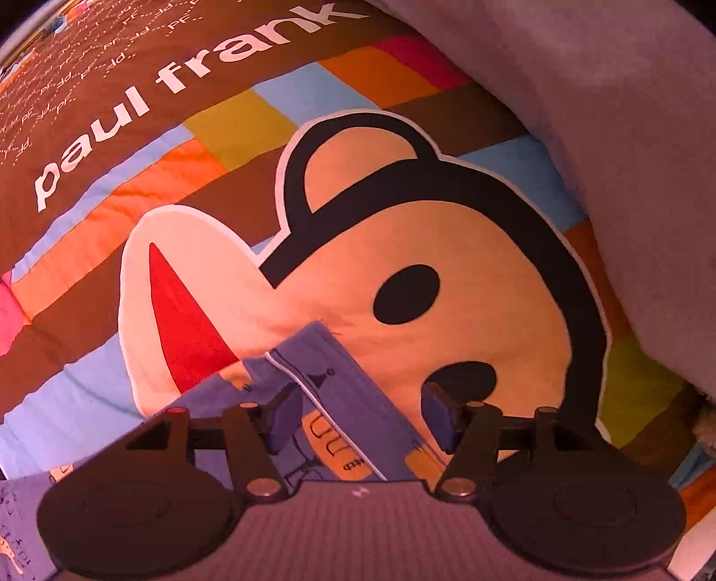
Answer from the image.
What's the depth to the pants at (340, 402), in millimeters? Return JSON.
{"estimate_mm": 172}

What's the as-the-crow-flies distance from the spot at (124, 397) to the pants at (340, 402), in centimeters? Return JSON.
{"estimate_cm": 16.1}

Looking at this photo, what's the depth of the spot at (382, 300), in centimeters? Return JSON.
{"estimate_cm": 19.5}

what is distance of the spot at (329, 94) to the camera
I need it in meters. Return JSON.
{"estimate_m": 0.219}

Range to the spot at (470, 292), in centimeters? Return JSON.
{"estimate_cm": 19.5}

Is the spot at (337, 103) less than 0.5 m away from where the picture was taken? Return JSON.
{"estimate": true}

